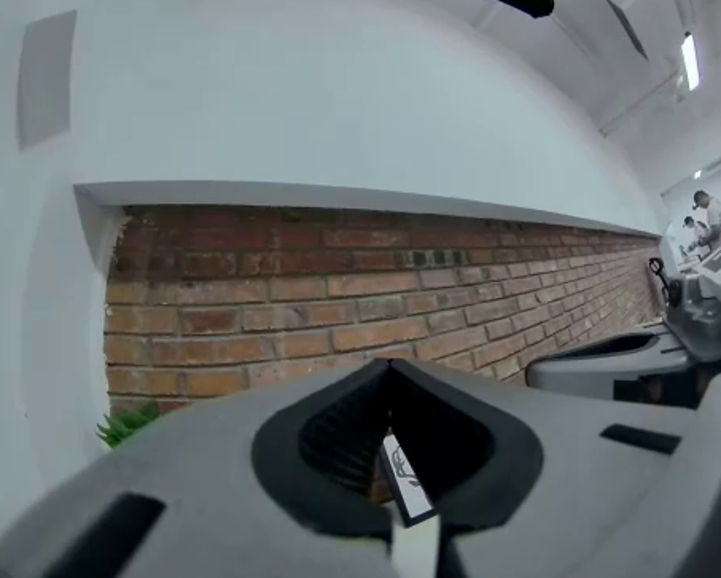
The photo places the point at (338,268) at a depth of 21.5 inches.
Comparing the point at (411,346) with the point at (529,324), the object at greater depth is the point at (529,324).
The depth at the point at (454,45) is 29.1 inches.
The distance from the point at (346,360) to the point at (591,253) is 56.3 inches.
